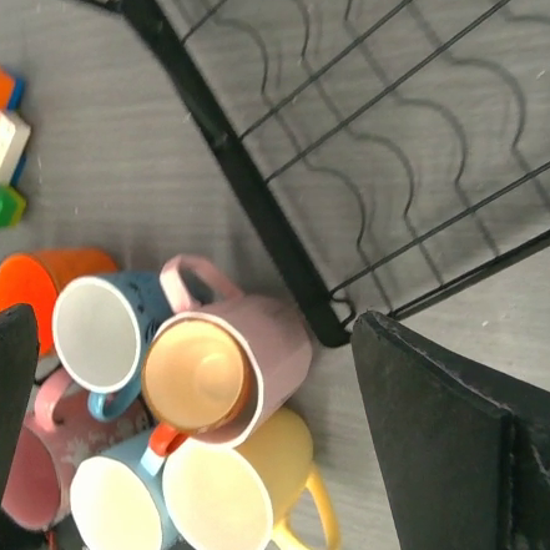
If the image is turned a quarter turn counterclockwise, does the yellow mug at (235, 488) end up lower or higher than the pink mug at (65, 437)?

higher

From the camera's angle, does the light blue mug at (112, 312) head right if it's pushed at the yellow mug at (235, 488)?

yes

Would shoving the pink mug at (65, 437) leftward bring it closer to the middle of the picture?

no

